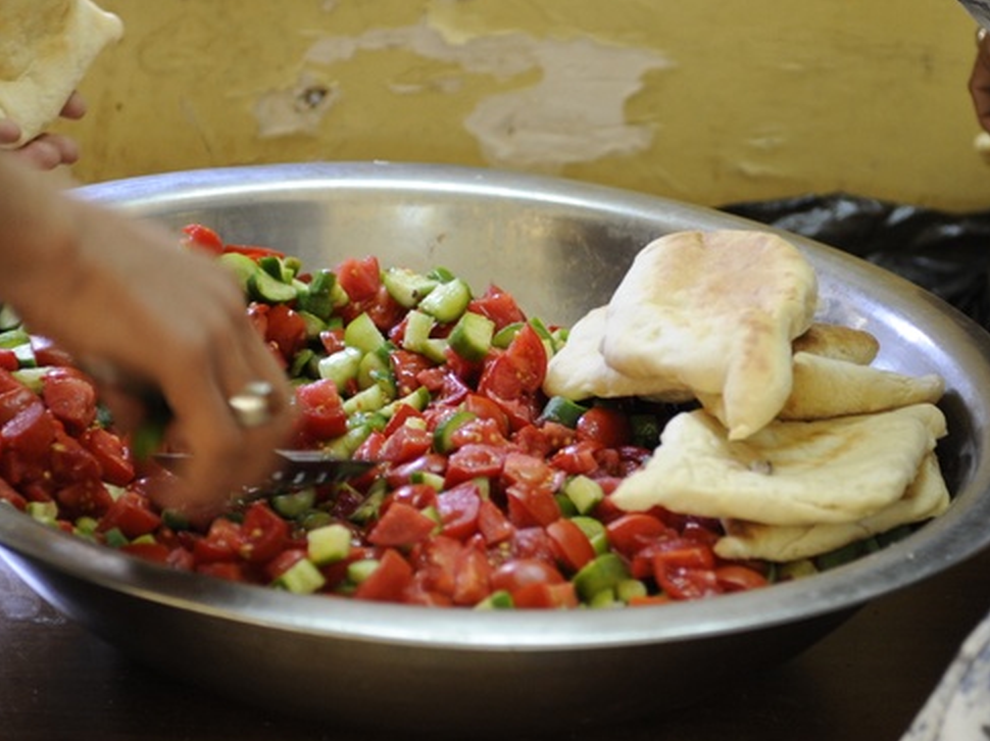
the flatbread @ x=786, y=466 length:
16 centimeters
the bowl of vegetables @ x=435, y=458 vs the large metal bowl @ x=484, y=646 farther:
The bowl of vegetables
